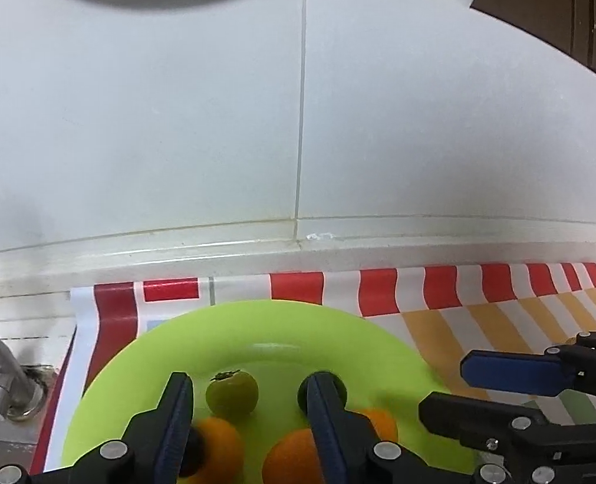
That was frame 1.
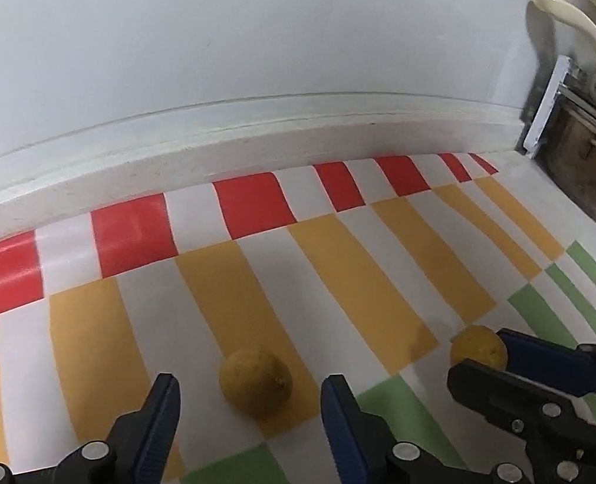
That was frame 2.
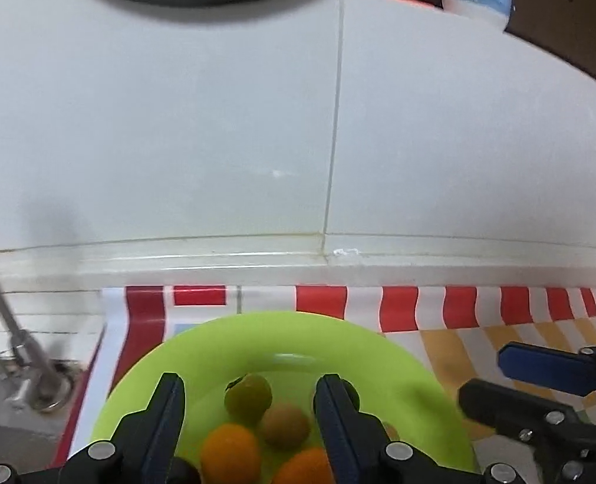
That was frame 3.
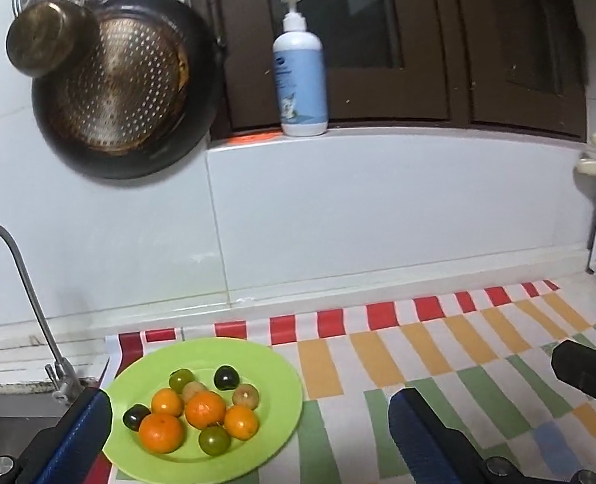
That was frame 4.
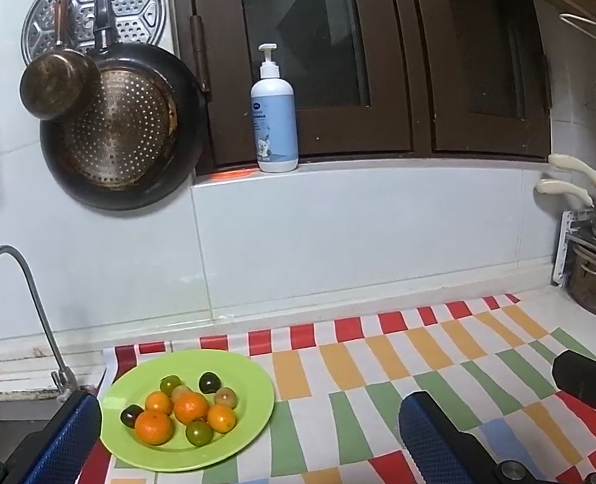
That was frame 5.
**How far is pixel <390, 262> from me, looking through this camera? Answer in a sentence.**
Pixel <390, 262> lies at roughly 56.7 cm from the camera.

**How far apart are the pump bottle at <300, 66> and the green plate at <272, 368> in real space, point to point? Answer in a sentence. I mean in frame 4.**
In the real scene, the pump bottle at <300, 66> and the green plate at <272, 368> are separated by 34.8 cm, point to point.

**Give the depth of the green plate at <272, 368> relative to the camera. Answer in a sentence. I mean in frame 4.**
Along the camera's viewing axis, the green plate at <272, 368> is 37.9 cm out.

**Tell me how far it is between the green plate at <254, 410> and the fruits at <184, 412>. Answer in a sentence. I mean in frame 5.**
Taking depth into account, the green plate at <254, 410> and the fruits at <184, 412> are 8.0 cm apart.

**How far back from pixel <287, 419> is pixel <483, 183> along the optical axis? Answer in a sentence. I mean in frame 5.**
Measured from the camera, pixel <483, 183> sits behind pixel <287, 419> by 19.7 cm.

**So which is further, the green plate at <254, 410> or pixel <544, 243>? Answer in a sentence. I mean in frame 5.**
Between the green plate at <254, 410> and pixel <544, 243>, the greater distance from the camera belongs to pixel <544, 243>.

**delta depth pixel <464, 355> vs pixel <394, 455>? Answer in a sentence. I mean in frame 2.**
How much farther pixel <464, 355> is than pixel <394, 455> from the camera: 6.1 cm.

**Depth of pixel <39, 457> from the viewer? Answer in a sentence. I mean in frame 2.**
From the look of it, pixel <39, 457> is 9.4 cm from the camera.

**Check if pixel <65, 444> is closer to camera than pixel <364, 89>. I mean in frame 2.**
Yes.

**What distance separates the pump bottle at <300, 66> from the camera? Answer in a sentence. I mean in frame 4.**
The pump bottle at <300, 66> lies at roughly 39.4 cm from the camera.

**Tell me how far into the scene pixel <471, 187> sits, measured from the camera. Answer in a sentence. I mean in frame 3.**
Pixel <471, 187> appears at a camera distance of 28.0 cm.

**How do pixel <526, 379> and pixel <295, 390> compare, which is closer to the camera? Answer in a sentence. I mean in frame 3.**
Of pixel <526, 379> and pixel <295, 390>, the shallower in depth is pixel <526, 379>.

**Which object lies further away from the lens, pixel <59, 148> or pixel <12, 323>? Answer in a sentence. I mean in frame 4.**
Comparing pixel <59, 148> with pixel <12, 323>, the object at greater depth is pixel <12, 323>.

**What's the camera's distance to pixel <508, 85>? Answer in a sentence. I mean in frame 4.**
Pixel <508, 85> appears at a camera distance of 50.8 cm.

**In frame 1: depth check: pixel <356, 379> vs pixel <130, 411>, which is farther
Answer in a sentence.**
Between pixel <130, 411> and pixel <356, 379>, the one that lies farther from the camera is pixel <356, 379>.

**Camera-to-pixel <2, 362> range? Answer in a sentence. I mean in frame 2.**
From the look of it, pixel <2, 362> is 11.8 cm from the camera.

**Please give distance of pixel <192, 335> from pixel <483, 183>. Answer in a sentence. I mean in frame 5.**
The real-world distance between pixel <192, 335> and pixel <483, 183> is approximately 54.3 cm.

